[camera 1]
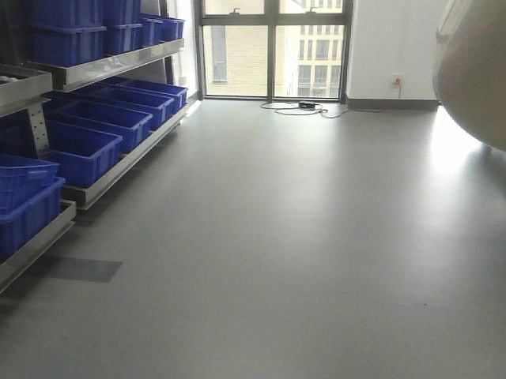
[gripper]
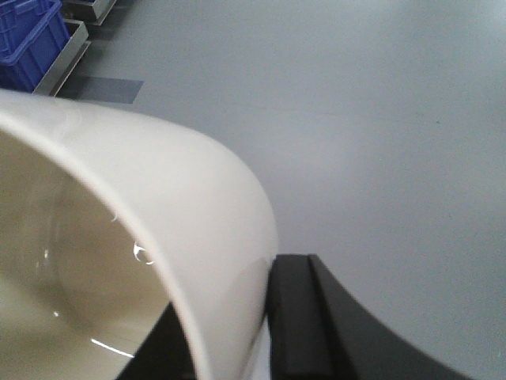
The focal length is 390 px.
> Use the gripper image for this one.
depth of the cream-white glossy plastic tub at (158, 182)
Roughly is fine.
0.1 metres
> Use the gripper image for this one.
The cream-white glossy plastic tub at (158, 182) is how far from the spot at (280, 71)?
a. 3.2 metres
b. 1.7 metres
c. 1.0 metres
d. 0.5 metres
b
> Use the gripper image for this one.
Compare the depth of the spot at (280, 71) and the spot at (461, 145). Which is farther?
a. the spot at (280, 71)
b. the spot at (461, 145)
a
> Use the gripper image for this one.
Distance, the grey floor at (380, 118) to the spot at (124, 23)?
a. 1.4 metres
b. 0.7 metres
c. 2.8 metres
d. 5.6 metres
a
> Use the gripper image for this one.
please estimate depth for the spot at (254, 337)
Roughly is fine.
0.1 metres
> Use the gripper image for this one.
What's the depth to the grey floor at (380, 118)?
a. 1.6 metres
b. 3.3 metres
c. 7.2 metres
a
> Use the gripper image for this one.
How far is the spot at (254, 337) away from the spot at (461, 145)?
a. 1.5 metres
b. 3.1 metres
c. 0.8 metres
a
